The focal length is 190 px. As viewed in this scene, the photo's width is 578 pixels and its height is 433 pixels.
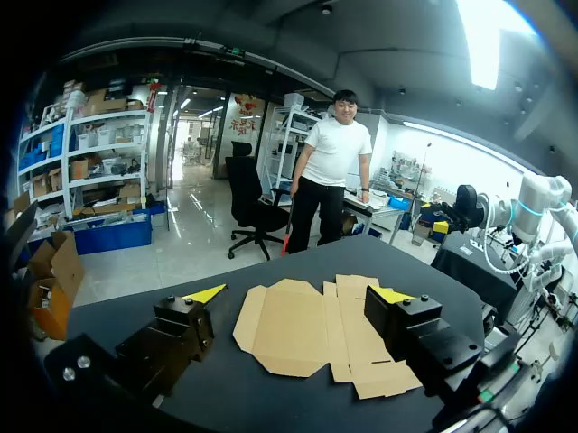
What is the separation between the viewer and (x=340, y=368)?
25.9cm

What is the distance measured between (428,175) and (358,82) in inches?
106.94

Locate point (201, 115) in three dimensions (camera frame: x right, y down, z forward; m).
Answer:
(-1.876, -2.108, 2.973)

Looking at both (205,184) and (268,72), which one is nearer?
(268,72)

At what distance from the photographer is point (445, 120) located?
2.761 meters

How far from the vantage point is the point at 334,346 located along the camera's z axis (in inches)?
12.12

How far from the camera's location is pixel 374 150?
412.5 cm

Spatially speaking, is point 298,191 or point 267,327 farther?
point 298,191

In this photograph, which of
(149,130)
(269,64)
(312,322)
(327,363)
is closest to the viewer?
(327,363)

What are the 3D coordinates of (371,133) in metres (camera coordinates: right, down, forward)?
(1.827, -2.208, 4.053)

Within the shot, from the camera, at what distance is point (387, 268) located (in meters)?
0.629

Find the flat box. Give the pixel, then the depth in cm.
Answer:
(307,335), 33.0 cm

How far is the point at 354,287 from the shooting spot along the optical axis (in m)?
0.501

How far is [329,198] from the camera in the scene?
1490mm

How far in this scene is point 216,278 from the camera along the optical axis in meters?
0.433

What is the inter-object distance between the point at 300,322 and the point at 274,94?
3.575m

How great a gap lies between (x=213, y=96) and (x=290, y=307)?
13.108 ft

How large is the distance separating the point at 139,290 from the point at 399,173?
5.294m
